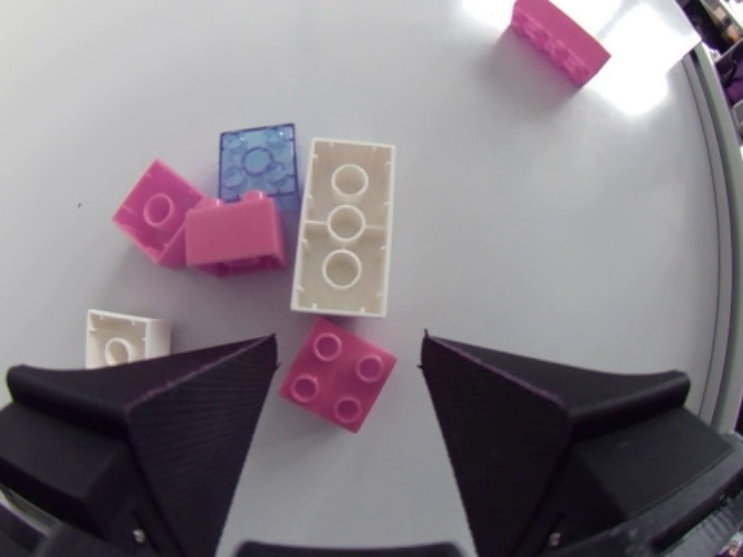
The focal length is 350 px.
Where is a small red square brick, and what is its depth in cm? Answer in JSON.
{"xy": [339, 372], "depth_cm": 11.3}
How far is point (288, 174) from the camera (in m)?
0.13
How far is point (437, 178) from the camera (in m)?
0.15
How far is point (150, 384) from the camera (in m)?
0.06
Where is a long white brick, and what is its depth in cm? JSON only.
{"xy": [344, 226], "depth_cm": 12.4}
